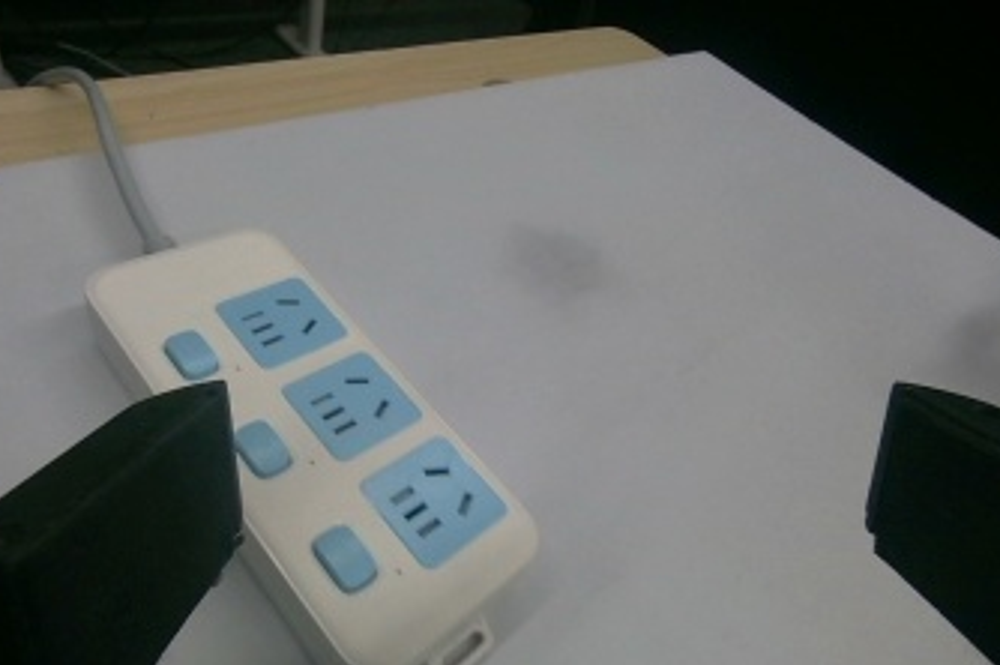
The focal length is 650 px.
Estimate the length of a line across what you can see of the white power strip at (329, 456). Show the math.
Real size: about 17.5 cm
Edges: (183, 246), (474, 664)
Size in the image = sqrt((474 - 183)^2 + (664 - 246)^2) = 509 px
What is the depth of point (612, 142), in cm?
44.1
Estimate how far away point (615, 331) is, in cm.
31.7
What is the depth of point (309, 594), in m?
0.171
